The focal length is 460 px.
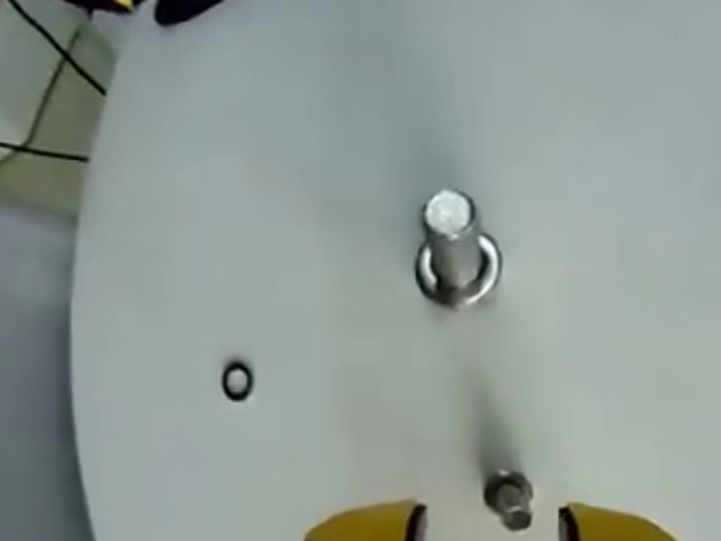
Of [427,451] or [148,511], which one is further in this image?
[148,511]

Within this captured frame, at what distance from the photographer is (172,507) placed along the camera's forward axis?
208 millimetres

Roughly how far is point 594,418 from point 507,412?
3.9 cm

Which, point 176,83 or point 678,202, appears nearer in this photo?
point 678,202

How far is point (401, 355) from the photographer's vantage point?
0.663 ft

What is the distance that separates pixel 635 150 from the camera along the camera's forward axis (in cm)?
20.6

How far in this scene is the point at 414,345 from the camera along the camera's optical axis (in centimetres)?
20.2

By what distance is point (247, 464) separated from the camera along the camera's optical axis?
0.204 meters

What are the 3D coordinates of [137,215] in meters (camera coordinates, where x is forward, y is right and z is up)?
(0.276, -0.148, 0.038)

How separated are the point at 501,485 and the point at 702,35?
12.42 inches

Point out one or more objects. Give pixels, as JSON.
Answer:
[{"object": "stub", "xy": [509, 496]}]

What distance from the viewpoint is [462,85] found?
24.4 centimetres

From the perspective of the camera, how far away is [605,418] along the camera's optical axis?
0.169m

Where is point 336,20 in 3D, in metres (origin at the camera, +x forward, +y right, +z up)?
(0.291, -0.026, 0.174)

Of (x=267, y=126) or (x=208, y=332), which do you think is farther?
(x=267, y=126)

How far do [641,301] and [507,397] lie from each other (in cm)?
7.7

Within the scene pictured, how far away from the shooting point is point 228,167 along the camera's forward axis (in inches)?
10.45

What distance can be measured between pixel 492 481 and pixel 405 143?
173mm
